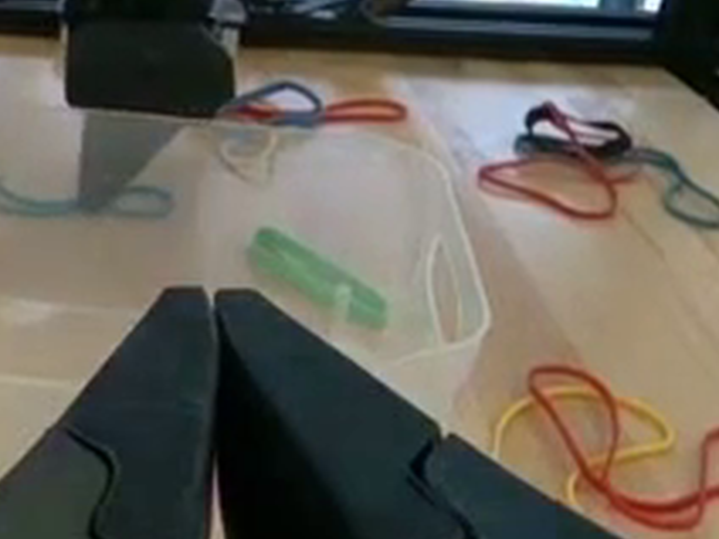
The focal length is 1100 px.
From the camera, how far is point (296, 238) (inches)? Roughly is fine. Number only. 17
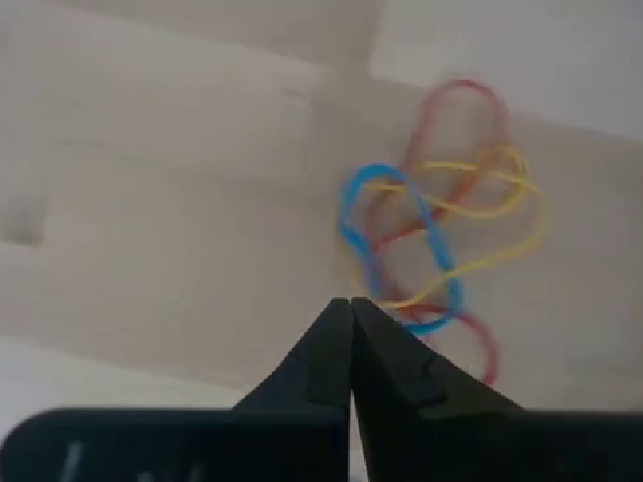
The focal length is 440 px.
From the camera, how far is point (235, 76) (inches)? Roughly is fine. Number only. 6
